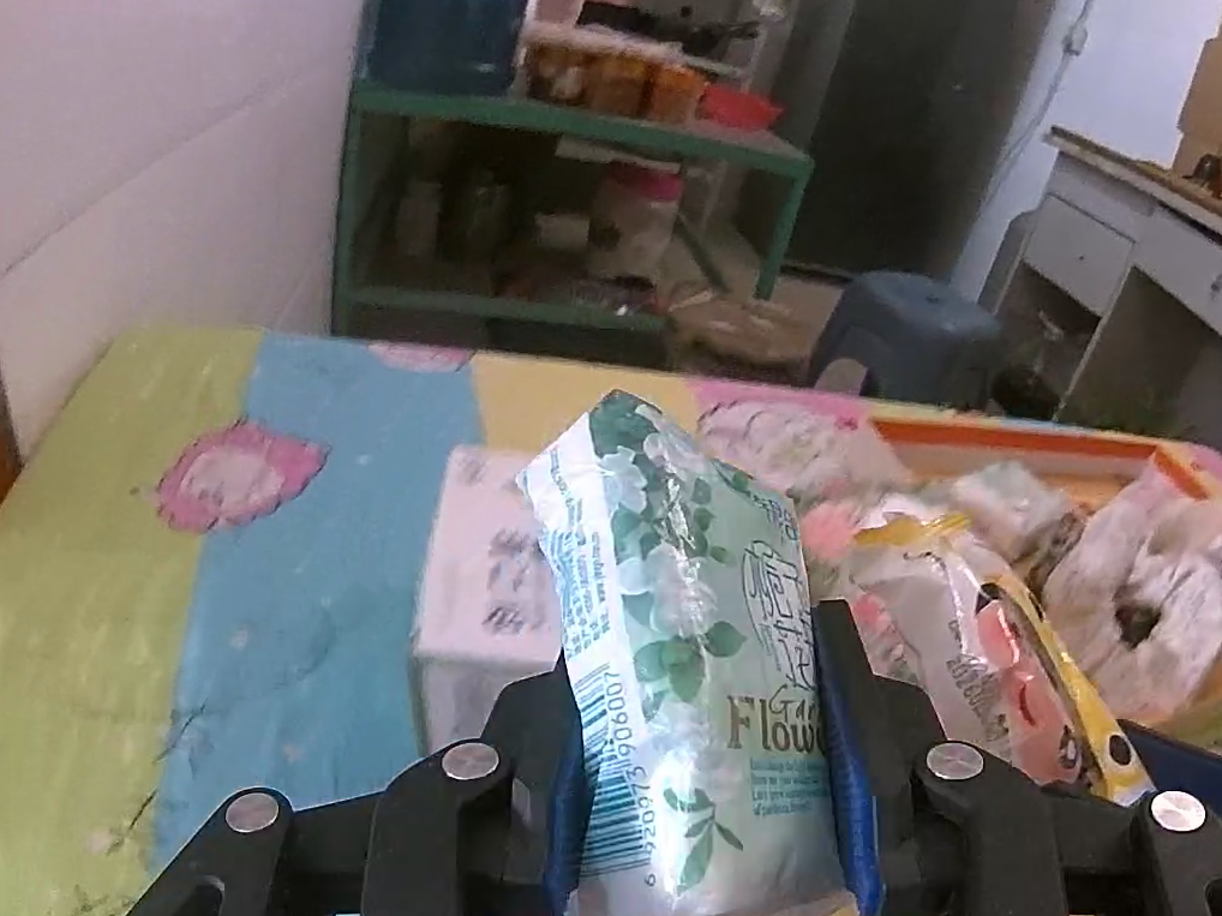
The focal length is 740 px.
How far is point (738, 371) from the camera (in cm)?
110.5
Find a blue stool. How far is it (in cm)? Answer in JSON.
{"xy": [923, 345], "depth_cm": 120.8}
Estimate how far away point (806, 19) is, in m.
2.27
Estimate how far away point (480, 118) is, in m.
1.09
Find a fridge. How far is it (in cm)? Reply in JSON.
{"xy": [897, 46], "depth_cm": 207.6}
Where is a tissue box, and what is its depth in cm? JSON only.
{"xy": [490, 615], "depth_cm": 18.4}
